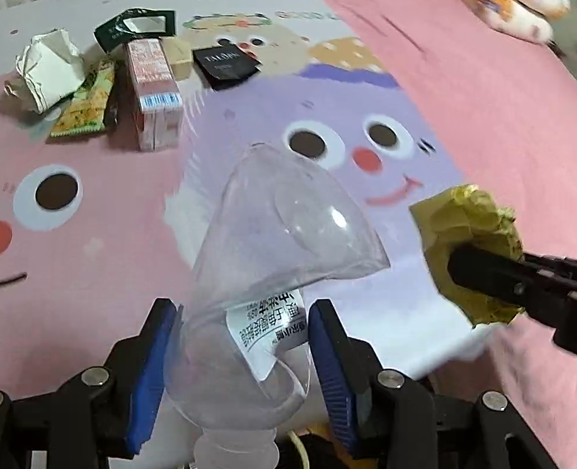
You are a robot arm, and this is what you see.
Prompt: How much farther than the pink carton seen at column 154, row 93 is the black Talopn card seen at column 226, row 64 from the camera? Measure in cm. Just the number.
Response: 10.0

Prompt: How much farther than the spot at pixel column 397, row 395 is the green snack packet seen at column 82, row 106 from the camera? Measure in cm. Just the number.
Response: 21.2

Prompt: How much farther than the cartoon bedspread seen at column 26, row 244 is the round yellow-rimmed bin seen at column 300, row 458 from the camera? Measure in cm. Just the number.
Response: 35.0

Prompt: How much farther than the white crumpled paper seen at column 47, row 70 is the spot at pixel column 430, row 67 from the camera? Measure in cm. Just the number.
Response: 51.9

Prompt: How much farther than the spot at pixel column 149, row 351 is the spot at pixel column 212, row 19 from the camera? Measure in cm. Just the number.
Response: 35.5

